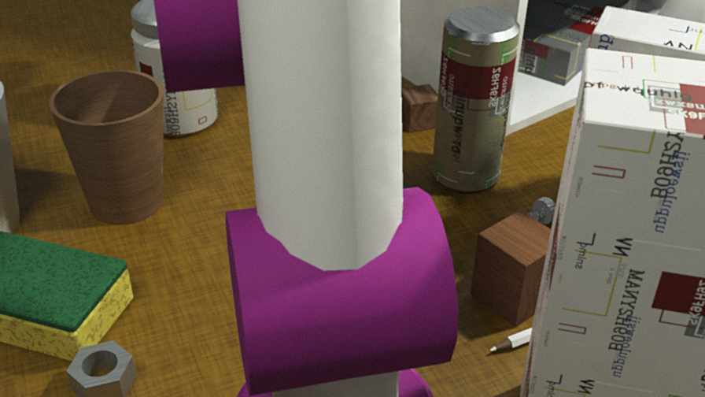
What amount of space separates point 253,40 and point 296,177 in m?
0.06

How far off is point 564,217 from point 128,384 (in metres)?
0.28

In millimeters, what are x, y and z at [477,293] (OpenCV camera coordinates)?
(82, 62, 555)

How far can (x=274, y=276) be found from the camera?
0.34 meters

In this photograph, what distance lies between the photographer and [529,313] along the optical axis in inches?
21.26

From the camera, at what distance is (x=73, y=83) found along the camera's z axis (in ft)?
1.97

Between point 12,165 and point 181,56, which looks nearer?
point 181,56

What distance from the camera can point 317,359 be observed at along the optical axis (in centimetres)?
35.2

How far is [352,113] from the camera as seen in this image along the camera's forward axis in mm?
322

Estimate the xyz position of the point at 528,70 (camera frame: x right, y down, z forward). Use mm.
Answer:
(163, -118, 785)

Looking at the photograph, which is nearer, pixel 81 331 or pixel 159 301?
pixel 81 331

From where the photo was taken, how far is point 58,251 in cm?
54.2

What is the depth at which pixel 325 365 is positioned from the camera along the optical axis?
0.35 metres

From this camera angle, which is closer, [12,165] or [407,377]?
[407,377]

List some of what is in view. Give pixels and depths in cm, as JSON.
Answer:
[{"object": "cube", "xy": [418, 107], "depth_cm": 70.8}, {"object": "nut", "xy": [97, 363], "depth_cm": 50.0}, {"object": "block", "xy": [511, 266], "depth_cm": 51.8}, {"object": "can", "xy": [474, 98], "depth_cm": 59.7}]

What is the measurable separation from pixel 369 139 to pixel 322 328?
0.08 m

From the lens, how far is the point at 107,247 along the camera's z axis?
59.6 centimetres

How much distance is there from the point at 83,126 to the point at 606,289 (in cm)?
35.2
